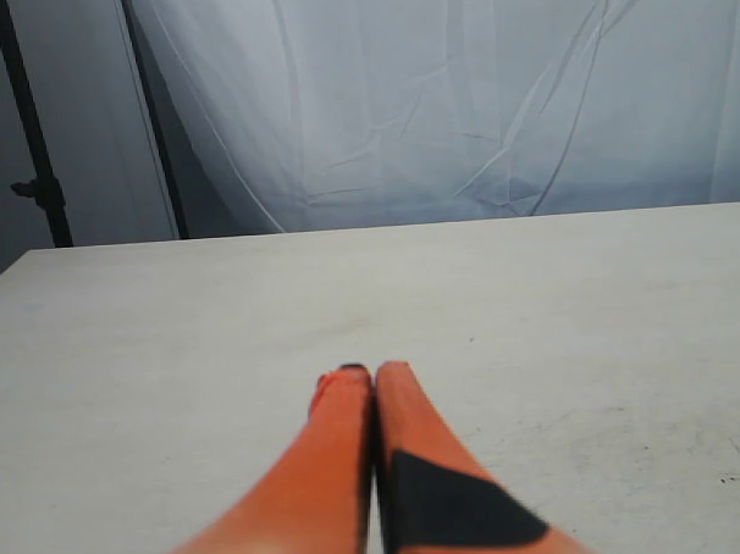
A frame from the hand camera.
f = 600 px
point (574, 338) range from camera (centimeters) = 51
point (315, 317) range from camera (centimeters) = 56
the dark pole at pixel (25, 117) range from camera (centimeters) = 73
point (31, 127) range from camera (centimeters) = 74
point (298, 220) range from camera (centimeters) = 82
